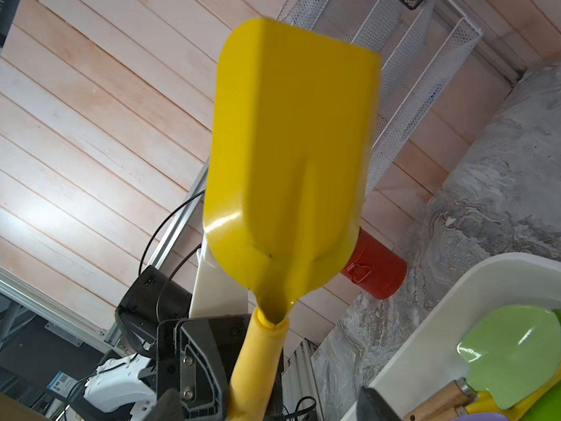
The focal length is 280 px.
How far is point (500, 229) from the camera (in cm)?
38.8
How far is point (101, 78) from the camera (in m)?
0.613
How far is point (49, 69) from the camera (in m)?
0.611
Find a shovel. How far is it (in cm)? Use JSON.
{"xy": [291, 148], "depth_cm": 9.4}
